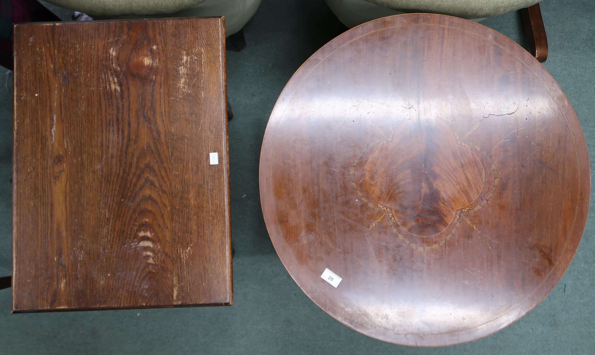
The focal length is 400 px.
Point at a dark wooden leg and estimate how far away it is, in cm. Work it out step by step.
Position in the image: (535, 31)
Opposite edges: (529, 6), (542, 62)
Apparent size = sqrt((542 - 529)**2 + (62 - 6)**2) = 57 px
Physical size ~ 17.5 cm
Distance = focal length * physical size / apparent size = 400 * 17.5 / 57 = 122.8 cm
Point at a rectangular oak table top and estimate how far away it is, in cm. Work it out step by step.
Position in the image: (119, 165)
Opposite edges: (117, 308), (124, 20)
Apparent size = sqrt((124 - 117)**2 + (308 - 20)**2) = 288 px
Physical size ~ 56.4 cm
Distance = focal length * physical size / apparent size = 400 * 56.4 / 288 = 78.3 cm
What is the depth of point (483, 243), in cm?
79.7
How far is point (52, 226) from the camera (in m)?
0.784
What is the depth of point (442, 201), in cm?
80.5
